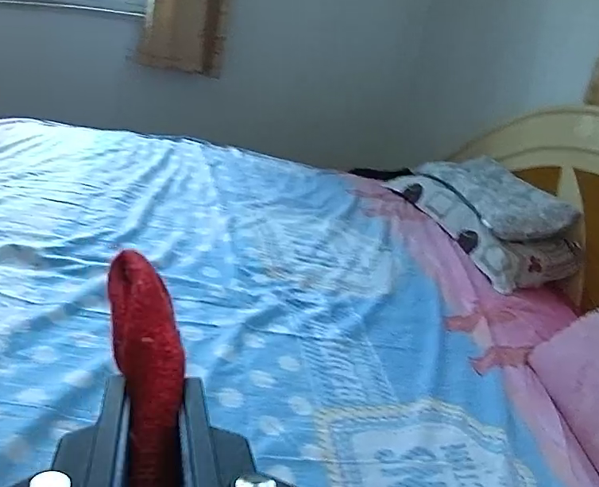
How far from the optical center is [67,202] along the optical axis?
31.88 inches

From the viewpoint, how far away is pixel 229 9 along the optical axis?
1842 millimetres

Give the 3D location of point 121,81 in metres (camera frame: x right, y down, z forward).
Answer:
(-0.720, -0.704, 1.894)

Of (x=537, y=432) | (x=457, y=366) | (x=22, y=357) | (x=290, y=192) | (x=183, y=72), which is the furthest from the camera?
(x=183, y=72)

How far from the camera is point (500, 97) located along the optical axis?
5.477 feet

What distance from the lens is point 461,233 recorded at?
129.4 cm

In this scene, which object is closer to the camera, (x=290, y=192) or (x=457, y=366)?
(x=457, y=366)

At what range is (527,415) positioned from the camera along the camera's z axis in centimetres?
69.4

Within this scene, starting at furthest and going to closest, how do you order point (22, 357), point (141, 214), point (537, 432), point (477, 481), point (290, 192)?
point (290, 192) → point (141, 214) → point (537, 432) → point (477, 481) → point (22, 357)

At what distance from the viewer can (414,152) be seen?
2.199m

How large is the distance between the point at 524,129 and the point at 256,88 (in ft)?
3.722

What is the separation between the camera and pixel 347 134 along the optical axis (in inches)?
88.67

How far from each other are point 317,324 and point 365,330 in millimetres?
85

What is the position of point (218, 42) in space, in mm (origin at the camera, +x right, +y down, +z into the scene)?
(-288, -820, 1854)

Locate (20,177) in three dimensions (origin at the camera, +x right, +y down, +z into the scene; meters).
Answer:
(-0.547, -0.140, 0.848)

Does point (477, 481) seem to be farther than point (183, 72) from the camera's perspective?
No

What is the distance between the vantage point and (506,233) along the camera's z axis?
1207 mm

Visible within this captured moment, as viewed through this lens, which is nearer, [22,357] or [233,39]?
[22,357]

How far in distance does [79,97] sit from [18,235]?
1.440 meters

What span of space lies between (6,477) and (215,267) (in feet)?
1.624

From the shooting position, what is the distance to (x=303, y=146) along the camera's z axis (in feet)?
7.287

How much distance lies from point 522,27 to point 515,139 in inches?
17.69

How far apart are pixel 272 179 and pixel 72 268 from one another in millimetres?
701
